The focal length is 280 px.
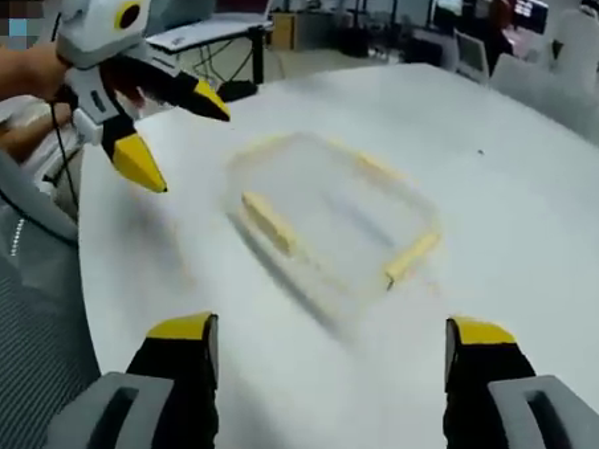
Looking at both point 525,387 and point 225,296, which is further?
point 225,296

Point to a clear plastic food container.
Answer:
(337,219)

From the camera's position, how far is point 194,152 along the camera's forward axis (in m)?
0.385

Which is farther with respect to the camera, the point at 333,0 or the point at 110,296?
the point at 333,0

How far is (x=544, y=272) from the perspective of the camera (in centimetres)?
22.0

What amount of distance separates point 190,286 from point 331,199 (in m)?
0.176

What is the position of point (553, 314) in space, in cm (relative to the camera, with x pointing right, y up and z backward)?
(24.6, -10.0, -18.2)

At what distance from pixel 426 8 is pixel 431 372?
4.719 metres

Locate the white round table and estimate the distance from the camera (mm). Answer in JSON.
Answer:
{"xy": [554, 258], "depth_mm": 229}

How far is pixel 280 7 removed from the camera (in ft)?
14.232

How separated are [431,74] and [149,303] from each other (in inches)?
39.44

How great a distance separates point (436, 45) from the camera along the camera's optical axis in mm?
3242

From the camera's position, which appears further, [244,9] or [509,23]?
[509,23]

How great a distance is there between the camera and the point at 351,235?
0.273 meters

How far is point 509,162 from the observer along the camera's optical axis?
1.248 feet

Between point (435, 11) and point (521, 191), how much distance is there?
172.01 inches

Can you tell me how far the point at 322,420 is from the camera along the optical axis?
0.507 ft

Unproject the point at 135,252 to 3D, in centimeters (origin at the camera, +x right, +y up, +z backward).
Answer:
(-17.0, -3.2, -25.5)

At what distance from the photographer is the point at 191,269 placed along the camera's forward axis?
0.799ft
